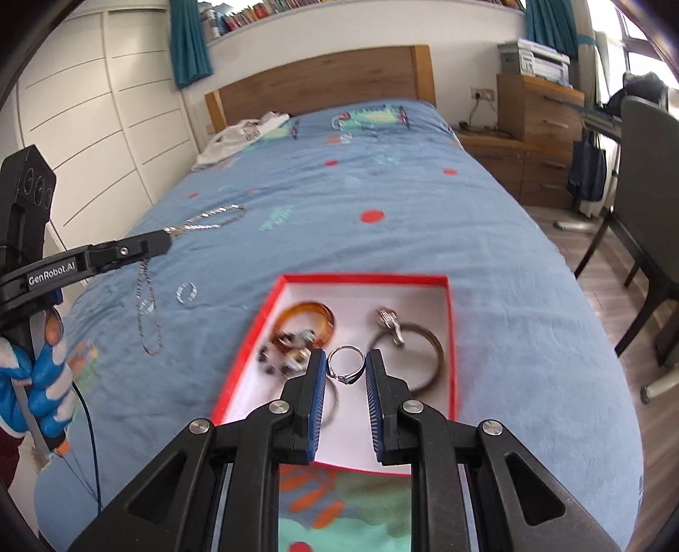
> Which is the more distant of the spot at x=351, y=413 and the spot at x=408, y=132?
The spot at x=408, y=132
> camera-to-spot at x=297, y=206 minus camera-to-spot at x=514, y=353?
12.8 inches
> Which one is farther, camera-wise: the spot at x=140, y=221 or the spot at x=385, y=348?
The spot at x=140, y=221
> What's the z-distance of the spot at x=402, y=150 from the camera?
30.0 inches
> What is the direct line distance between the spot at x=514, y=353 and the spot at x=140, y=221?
50.1 inches
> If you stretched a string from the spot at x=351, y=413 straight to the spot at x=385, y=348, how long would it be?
3.0 inches
